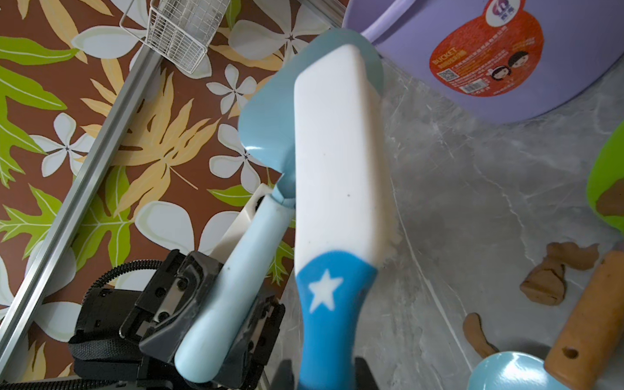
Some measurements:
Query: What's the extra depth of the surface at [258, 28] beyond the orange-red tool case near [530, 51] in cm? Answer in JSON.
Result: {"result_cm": null}
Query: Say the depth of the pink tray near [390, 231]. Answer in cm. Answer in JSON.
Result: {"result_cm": null}
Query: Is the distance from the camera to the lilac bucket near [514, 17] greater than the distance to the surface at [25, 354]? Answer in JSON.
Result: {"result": false}
